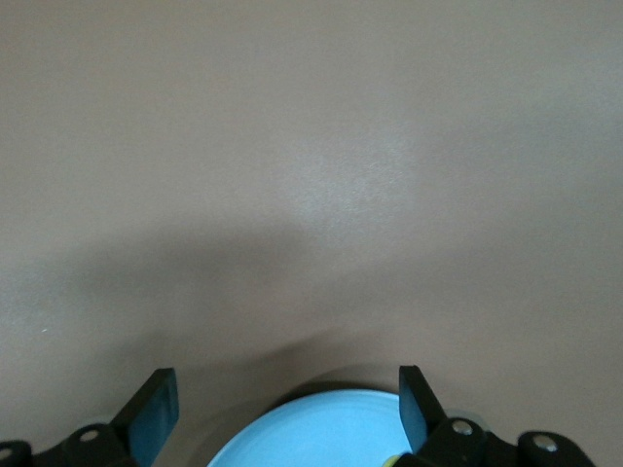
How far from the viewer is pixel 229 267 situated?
229mm

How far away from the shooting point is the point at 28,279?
8.54 inches

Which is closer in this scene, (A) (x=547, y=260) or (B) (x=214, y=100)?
(B) (x=214, y=100)

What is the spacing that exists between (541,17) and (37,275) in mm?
354

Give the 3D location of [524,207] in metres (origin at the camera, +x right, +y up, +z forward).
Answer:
(0.139, 0.018, 0.246)

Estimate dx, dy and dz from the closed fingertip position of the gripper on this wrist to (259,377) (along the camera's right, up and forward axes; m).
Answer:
(-0.022, -0.028, 0.067)

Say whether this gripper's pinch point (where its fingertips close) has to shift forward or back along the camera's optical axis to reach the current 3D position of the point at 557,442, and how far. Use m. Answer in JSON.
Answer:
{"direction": "back", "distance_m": 0.070}

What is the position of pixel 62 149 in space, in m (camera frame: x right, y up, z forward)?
(-0.146, 0.050, 0.218)

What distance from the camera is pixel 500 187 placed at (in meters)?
0.245

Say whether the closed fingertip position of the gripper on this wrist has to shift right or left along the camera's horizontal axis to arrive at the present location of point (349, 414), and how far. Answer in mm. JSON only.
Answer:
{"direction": "right", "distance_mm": 33}

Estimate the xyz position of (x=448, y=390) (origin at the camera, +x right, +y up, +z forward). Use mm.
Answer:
(87, -101, 243)

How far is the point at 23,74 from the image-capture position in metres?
0.215

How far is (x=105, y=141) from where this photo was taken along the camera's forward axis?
0.722 feet

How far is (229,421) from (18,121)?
216 millimetres

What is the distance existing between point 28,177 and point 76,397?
0.132m

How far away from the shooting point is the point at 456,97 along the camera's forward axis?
0.241 meters

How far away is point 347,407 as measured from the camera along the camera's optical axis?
0.229 meters

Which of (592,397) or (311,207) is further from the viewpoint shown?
(592,397)

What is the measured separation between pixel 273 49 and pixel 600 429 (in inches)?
13.01

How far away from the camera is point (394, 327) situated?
239 millimetres

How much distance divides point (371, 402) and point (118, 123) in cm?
22.4

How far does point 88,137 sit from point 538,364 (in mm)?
318

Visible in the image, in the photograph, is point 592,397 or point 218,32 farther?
point 592,397

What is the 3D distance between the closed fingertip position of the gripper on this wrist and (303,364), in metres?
0.073

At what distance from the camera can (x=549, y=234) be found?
249mm
